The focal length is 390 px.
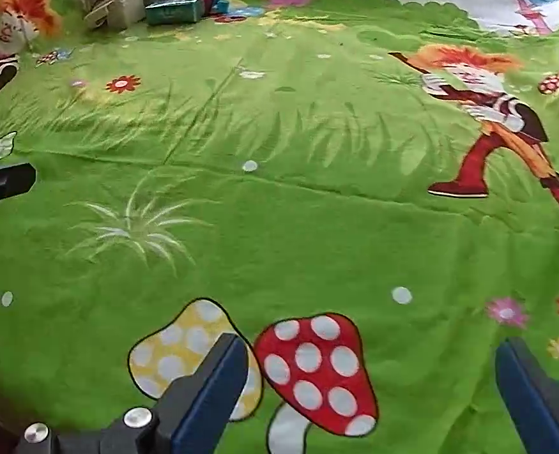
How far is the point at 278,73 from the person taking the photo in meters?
0.329

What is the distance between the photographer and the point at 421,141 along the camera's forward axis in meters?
0.261

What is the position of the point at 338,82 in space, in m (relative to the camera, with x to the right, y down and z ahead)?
(0.047, -0.123, 0.317)

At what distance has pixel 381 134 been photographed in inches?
10.54

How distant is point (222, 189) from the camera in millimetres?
237

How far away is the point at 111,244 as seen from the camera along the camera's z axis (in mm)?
215

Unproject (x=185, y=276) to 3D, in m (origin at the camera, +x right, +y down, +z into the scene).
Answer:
(-0.049, 0.025, 0.199)

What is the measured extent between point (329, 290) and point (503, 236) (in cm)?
10.9

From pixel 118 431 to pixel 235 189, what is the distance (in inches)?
6.98

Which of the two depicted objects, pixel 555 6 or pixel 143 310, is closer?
pixel 143 310

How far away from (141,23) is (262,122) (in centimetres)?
31.8

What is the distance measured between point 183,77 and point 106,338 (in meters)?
0.244

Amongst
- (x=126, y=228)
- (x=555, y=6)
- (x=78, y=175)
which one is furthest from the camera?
(x=555, y=6)

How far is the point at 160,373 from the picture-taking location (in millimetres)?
166

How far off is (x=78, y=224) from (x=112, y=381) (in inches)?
4.20

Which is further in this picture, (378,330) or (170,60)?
(170,60)

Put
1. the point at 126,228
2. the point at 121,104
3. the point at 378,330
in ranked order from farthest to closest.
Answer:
the point at 121,104, the point at 126,228, the point at 378,330

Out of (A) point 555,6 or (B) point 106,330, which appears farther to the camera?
(A) point 555,6

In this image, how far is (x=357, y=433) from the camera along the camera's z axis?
14.4cm

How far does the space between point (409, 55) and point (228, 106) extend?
0.646 feet

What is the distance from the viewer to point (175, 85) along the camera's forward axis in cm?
32.7

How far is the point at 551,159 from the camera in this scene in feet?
0.815

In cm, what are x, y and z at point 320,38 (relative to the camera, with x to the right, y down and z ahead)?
(3.5, -20.0, 38.3)
